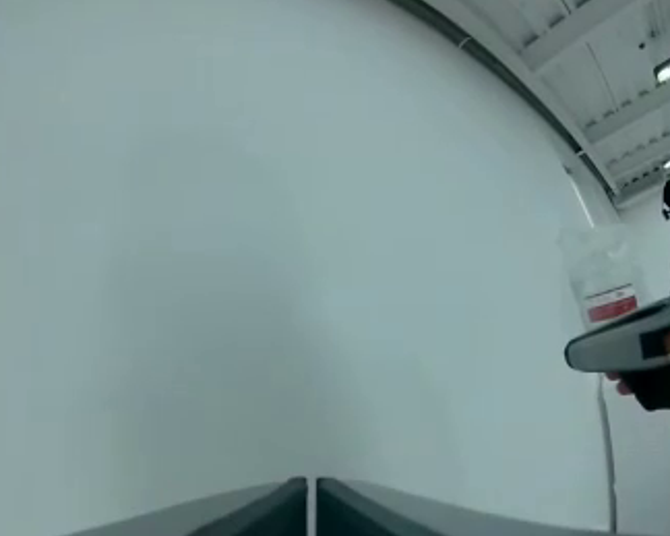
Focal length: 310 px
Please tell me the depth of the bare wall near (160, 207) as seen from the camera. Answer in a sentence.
From the lens, the bare wall near (160, 207) is about 33 cm away.

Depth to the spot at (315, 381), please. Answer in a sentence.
In this image, the depth of the spot at (315, 381) is roughly 35 cm.

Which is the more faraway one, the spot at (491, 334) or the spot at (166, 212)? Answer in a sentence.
When the spot at (491, 334) and the spot at (166, 212) are compared by camera distance, the farther is the spot at (491, 334).

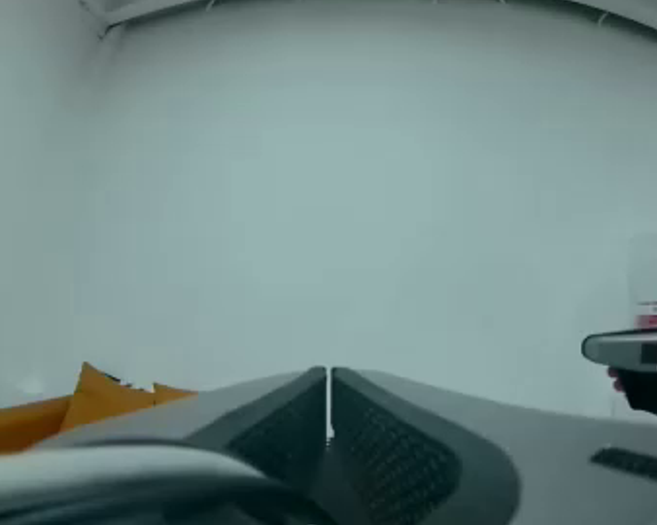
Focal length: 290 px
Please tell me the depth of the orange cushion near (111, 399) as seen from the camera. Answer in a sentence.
From the lens, the orange cushion near (111, 399) is about 92 cm away.

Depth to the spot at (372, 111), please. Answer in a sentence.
In this image, the depth of the spot at (372, 111) is roughly 105 cm.

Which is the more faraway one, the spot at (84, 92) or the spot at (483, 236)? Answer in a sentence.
When the spot at (84, 92) and the spot at (483, 236) are compared by camera distance, the farther is the spot at (84, 92).

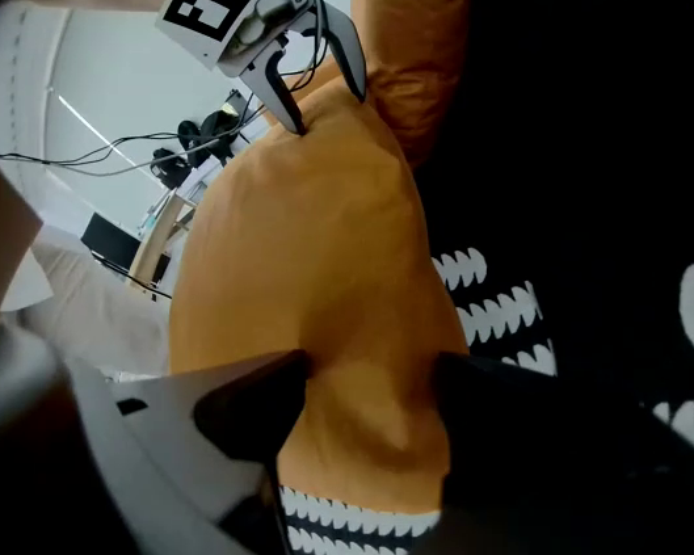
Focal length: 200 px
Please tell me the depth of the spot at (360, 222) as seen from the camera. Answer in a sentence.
From the lens, the spot at (360, 222) is about 13 cm away.

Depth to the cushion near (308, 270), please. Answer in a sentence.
In this image, the depth of the cushion near (308, 270) is roughly 13 cm.

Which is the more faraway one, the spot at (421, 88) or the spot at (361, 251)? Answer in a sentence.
When the spot at (421, 88) and the spot at (361, 251) are compared by camera distance, the farther is the spot at (421, 88).

